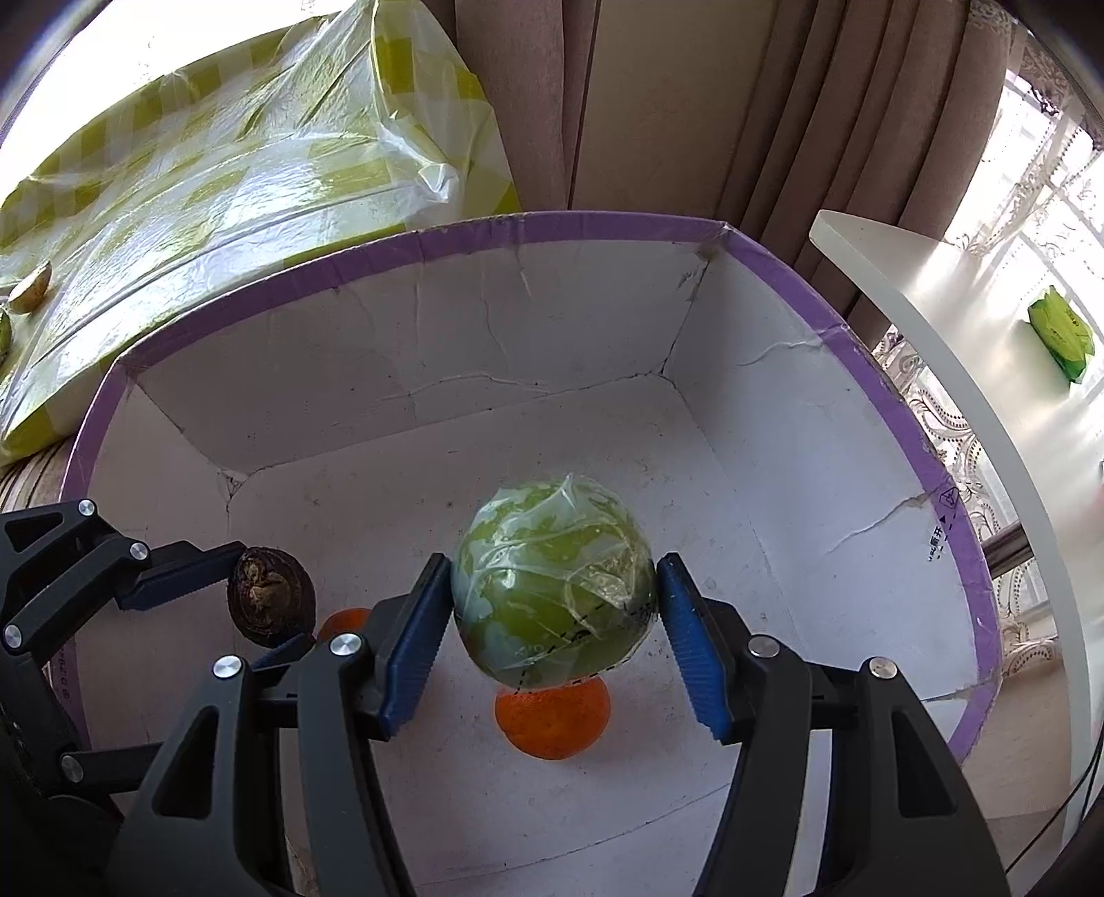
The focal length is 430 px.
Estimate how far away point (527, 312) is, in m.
0.197
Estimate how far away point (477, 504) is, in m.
0.215
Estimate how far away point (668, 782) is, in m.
0.151
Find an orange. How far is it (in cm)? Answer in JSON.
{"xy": [553, 724], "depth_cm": 13.4}
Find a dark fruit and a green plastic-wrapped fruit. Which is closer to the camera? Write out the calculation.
Dark fruit: pixel (270, 590), depth ≈ 12.3 cm
Green plastic-wrapped fruit: pixel (553, 574), depth ≈ 9.6 cm
Compare the depths: 9.6 < 12.3
Answer: green plastic-wrapped fruit
